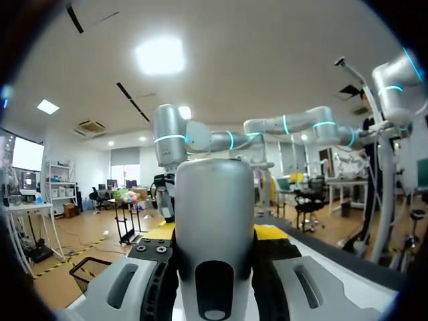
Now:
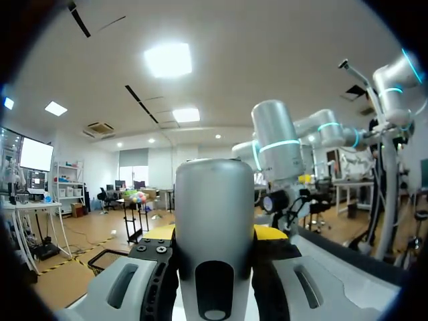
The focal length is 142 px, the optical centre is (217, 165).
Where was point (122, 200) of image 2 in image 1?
[113, 200]
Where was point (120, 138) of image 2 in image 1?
[112, 136]
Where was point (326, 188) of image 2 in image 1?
[319, 187]
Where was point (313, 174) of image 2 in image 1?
[305, 172]
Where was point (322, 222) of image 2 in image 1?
[315, 221]
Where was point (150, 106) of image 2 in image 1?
[142, 104]
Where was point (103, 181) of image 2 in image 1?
[95, 181]
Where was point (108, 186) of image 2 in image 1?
[99, 185]
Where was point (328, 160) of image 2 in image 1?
[321, 158]
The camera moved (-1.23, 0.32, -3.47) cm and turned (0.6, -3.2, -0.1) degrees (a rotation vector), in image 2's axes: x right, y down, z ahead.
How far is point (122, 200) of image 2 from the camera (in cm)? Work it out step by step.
Same point in image 1: (113, 200)
Lens distortion: too large to triangulate
Estimated depth ≈ 184.9 cm
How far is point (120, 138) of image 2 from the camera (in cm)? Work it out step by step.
Same point in image 1: (112, 136)
Lens distortion: too large to triangulate
Estimated depth ≈ 382.5 cm
